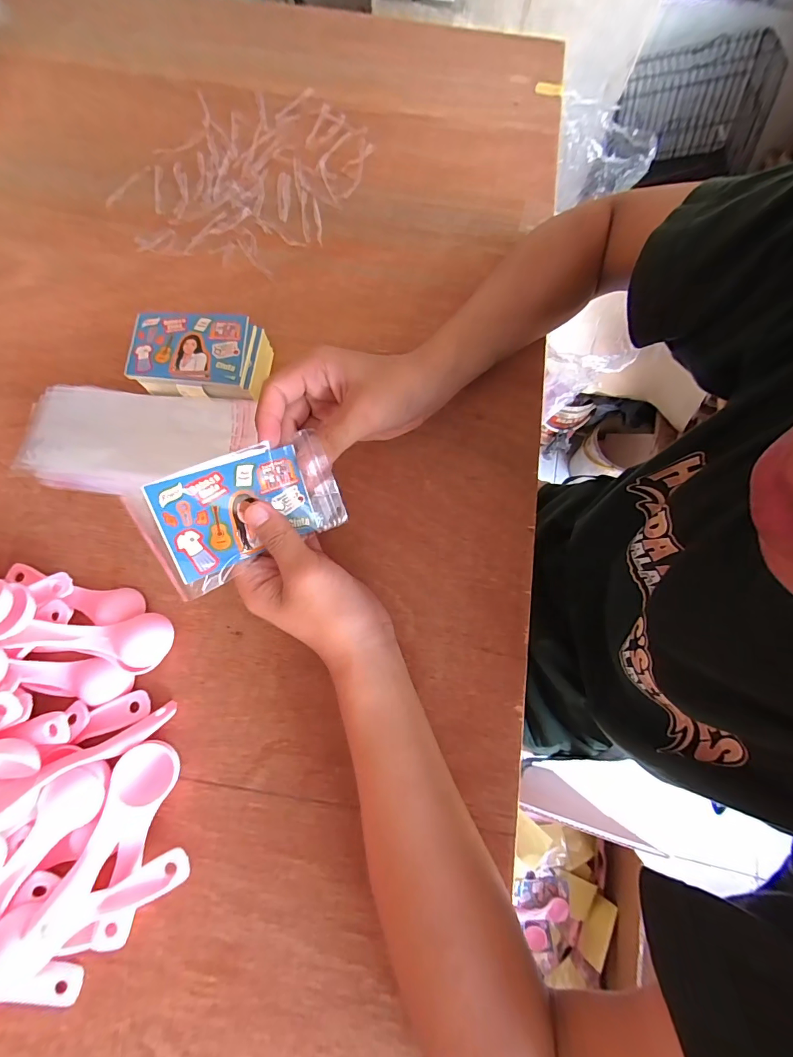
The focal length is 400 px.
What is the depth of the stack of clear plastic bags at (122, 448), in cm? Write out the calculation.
Opposite edges: (30, 421), (255, 442)
Real span: about 18.7 cm
Span in the image = sqrt((255 - 30)^2 + (442 - 421)^2) = 226 px
Depth = focal length * real span / span in the image = 400 * 18.7 / 226 = 33.1 cm
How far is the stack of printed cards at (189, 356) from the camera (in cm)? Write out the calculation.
Opposite edges: (128, 351), (273, 358)
Real span: about 12.3 cm
Span in the image = sqrt((273 - 128)^2 + (358 - 351)^2) = 145 px
Depth = focal length * real span / span in the image = 400 * 12.3 / 145 = 33.9 cm
